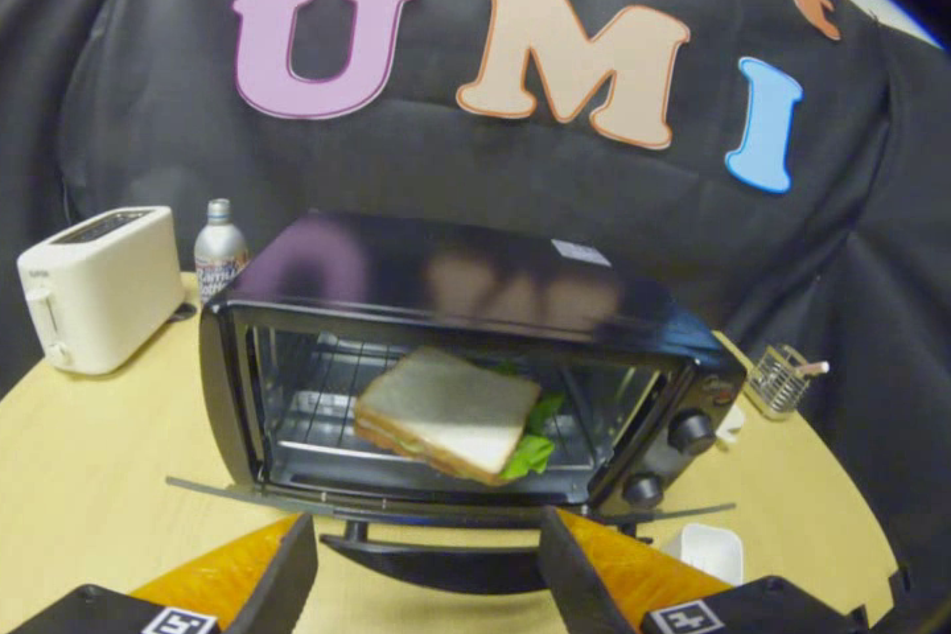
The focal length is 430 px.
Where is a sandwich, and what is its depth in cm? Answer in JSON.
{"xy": [444, 411], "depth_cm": 26.7}
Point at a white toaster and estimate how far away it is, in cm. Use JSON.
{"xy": [98, 272], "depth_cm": 33.4}
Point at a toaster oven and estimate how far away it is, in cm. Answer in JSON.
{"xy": [367, 285], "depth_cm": 22.9}
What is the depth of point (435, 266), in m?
0.274
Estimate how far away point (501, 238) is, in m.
0.361
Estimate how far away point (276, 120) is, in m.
0.552
